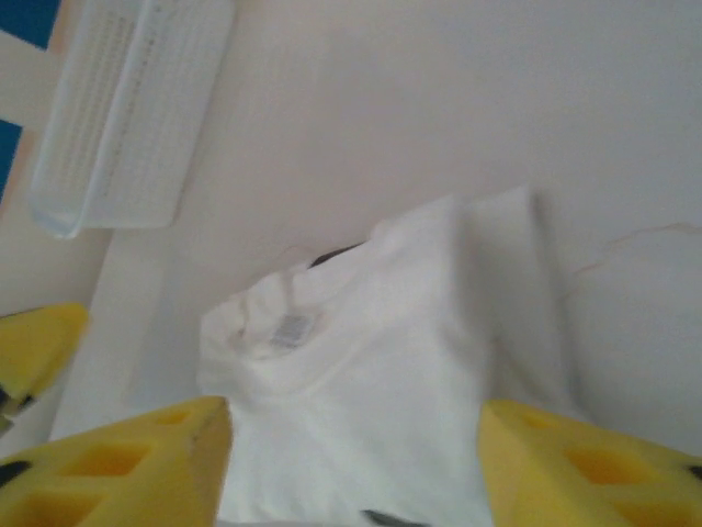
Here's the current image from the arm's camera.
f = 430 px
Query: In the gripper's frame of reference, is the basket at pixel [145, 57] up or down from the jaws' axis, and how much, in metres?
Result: In the gripper's own frame, the vertical correction needed to align with the basket at pixel [145, 57] is 0.064 m up.
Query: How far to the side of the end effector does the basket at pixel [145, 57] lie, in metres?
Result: Approximately 0.203 m left.
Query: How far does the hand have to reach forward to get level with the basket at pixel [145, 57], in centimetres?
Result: Roughly 38.8 cm ahead of the tips.
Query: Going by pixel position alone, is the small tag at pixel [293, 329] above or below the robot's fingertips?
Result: The small tag at pixel [293, 329] appears above the robot's fingertips in the image.
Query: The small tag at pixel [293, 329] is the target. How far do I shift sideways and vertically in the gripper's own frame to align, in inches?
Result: The gripper should go 1.4 in left and 3.0 in down.
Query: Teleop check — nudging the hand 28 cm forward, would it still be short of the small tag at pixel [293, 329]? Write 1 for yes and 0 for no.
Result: 0
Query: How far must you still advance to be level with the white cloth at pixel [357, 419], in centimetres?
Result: Roughly 7.1 cm ahead of the tips.
